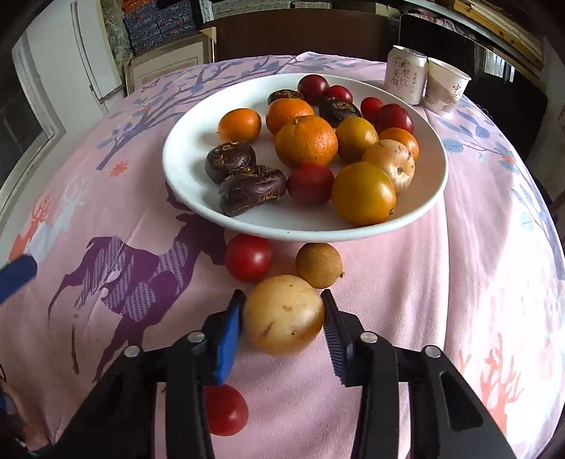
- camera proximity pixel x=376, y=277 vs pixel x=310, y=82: pixel x=376, y=277
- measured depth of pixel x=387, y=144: 13.2 centimeters
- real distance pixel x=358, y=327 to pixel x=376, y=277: 5.6 centimeters
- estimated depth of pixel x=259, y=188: 12.8 centimeters
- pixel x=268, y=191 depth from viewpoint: 13.1 centimeters
